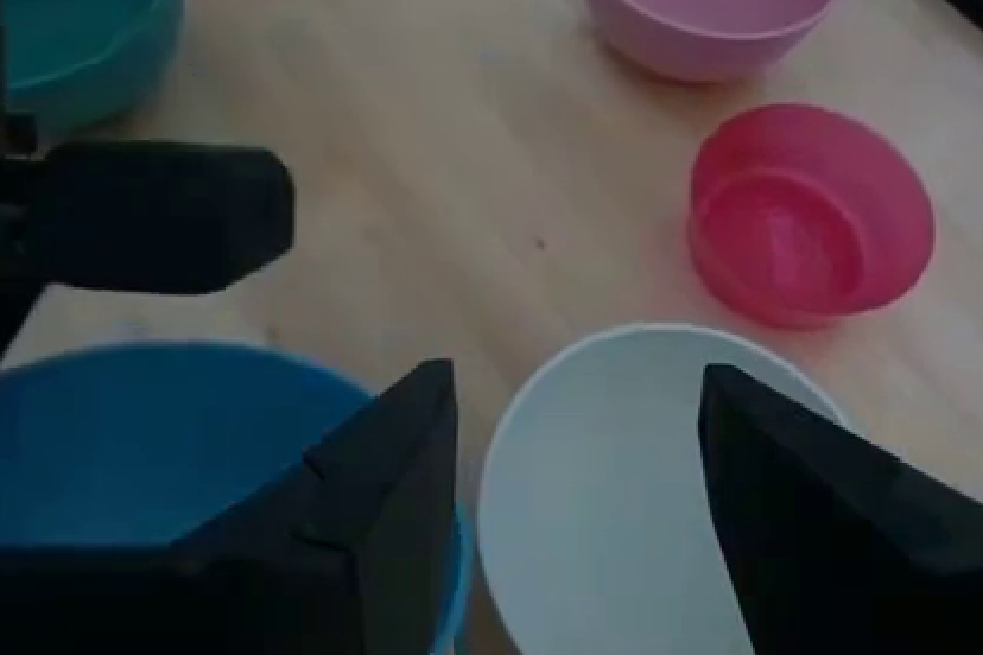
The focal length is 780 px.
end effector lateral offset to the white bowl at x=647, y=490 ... 5.7 cm to the right.
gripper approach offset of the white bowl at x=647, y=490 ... 19.9 cm.
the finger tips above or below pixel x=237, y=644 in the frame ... Above.
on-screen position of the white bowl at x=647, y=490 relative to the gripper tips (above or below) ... Below.
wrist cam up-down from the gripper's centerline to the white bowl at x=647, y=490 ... 16.2 cm down.
